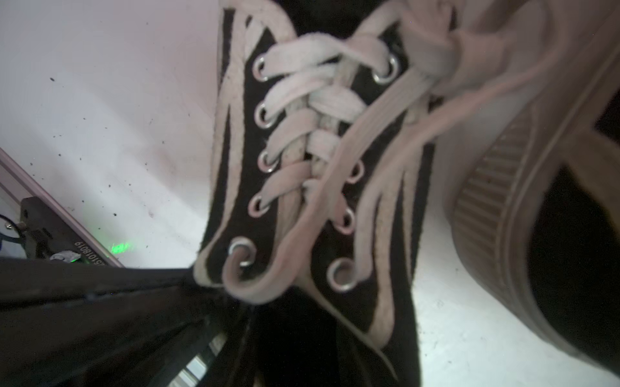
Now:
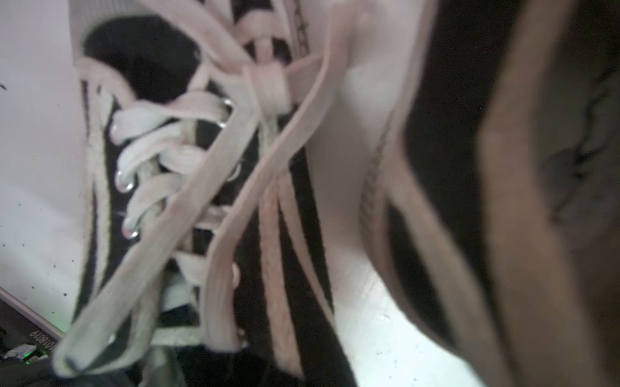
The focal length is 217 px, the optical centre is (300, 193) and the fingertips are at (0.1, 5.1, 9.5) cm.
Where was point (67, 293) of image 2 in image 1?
[117, 213]
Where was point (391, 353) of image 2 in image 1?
[434, 335]
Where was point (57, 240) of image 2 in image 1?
[121, 160]
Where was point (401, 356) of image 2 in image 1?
[442, 340]
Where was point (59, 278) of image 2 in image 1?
[112, 198]
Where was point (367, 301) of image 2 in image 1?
[420, 283]
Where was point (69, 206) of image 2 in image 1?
[143, 129]
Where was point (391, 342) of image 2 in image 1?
[436, 325]
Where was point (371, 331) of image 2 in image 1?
[420, 311]
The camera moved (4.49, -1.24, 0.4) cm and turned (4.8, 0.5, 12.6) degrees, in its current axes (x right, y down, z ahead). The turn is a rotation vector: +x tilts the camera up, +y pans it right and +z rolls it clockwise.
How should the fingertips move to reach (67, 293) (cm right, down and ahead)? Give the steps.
Same point in image 1: (117, 213)
Lens distortion: small
Corrected for the turn = (117, 213) rotated by (-4.8, -0.5, -12.6) degrees = (121, 273)
Disparity in x = 121 - 67 = 54 px
Pixels from centre = 121 - 300 = -179 px
Depth = (focal length · move right - pixels from centre · move ahead) / disparity = (217 · 4.49 - (-179) · 0.4) / 54 = (974.33 - (-71.6)) / 54 = 1045.93 / 54 = 19.4 cm
Right of the camera ≈ -20.8 cm
Down from the camera ≈ 8.4 cm
From the fingertips = (right, down, depth) - fingertips = (-20.8, 8.4, 19.4) - (0.1, 5.1, 9.5) = (-20.9, 3.3, 9.9) cm
Would closing now pinch that exact spot? no
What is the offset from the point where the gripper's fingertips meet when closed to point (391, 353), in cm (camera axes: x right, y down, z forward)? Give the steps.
Same point in image 1: (434, 335)
Lens distortion: small
Corrected for the turn = (434, 335) rotated by (-4.8, -0.5, -12.6) degrees = (470, 326)
Disparity in x = 470 - 391 = 79 px
Pixels from centre = 470 - 300 = 170 px
Depth = (focal length · move right - pixels from centre · move ahead) / disparity = (217 · 4.49 - 170 · 0.4) / 79 = (974.33 - 68) / 79 = 906.33 / 79 = 11.5 cm
Right of the camera ≈ 4.9 cm
Down from the camera ≈ 7.9 cm
From the fingertips = (right, down, depth) - fingertips = (4.9, 7.9, 11.5) - (0.1, 5.1, 9.5) = (4.8, 2.8, 2.0) cm
Would closing now pinch that exact spot? no
